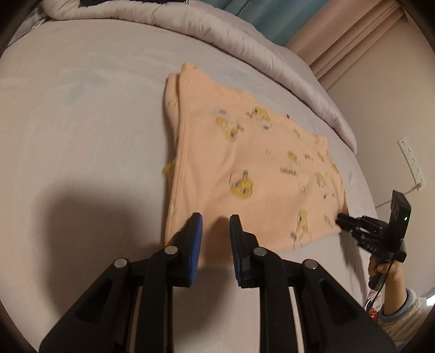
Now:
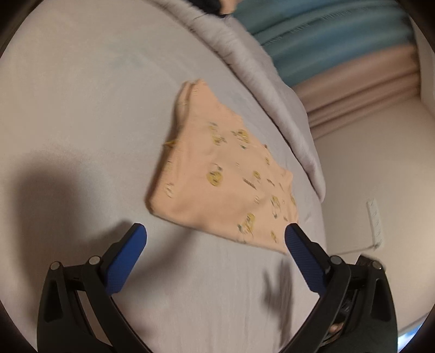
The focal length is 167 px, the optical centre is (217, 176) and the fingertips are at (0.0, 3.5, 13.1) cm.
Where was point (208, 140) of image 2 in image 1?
[220, 140]
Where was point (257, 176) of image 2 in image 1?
[292, 157]
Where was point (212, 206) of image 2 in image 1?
[252, 226]
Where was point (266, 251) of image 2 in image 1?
[325, 239]
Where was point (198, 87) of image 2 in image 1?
[187, 73]
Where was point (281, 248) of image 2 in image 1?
[336, 229]
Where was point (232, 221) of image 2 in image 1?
[284, 233]
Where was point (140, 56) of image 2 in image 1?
[101, 72]
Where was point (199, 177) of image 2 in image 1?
[221, 198]
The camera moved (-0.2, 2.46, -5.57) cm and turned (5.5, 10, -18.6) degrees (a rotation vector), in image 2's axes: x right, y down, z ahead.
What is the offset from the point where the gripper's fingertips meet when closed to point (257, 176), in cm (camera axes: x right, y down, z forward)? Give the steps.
Match in image 1: (292, 157)
Lens distortion: small
Corrected for the turn = (292, 157) rotated by (-5.5, -10, 18.6) degrees = (259, 192)
Disparity in y = 192 - 176 = 16 px
Pixels from centre = 192 - 176 = 16 px
Depth = (focal length · move down - pixels from centre · move ahead) / disparity = (167 · 2.46 - 16 · (-5.57)) / 16 = (410.82 - (-89.12)) / 16 = 499.94 / 16 = 31.2 cm
Right of the camera = (x - centre x) · depth / focal length = (257 - 217) · 31.2 / 167 = 7.5 cm
Down from the camera = (y - centre y) · depth / focal length = (176 - 176) · 31.2 / 167 = 0.0 cm
Offset = (right, down, depth) - fingertips = (7.5, 0.0, 31.2) - (0.0, 3.5, 13.1) = (7.5, -3.5, 18.1) cm
Between the fingers? no
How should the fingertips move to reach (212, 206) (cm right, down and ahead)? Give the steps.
Match in image 1: (252, 226)
Lens distortion: small
Corrected for the turn = (252, 226) rotated by (-5.5, -10, 18.6) degrees = (203, 247)
Disparity in y = 247 - 206 = 41 px
Pixels from centre = 247 - 176 = 71 px
Depth = (focal length · move down - pixels from centre · move ahead) / disparity = (167 · 2.46 - 71 · (-5.57)) / 41 = (410.82 - (-395.47)) / 41 = 806.29 / 41 = 19.7 cm
Right of the camera = (x - centre x) · depth / focal length = (212 - 217) · 19.7 / 167 = -0.6 cm
Down from the camera = (y - centre y) · depth / focal length = (206 - 176) · 19.7 / 167 = 3.5 cm
Offset = (right, down, depth) - fingertips = (-0.6, 3.5, 19.7) - (0.0, 3.5, 13.1) = (-0.6, 0.0, 6.6) cm
Between the fingers? no
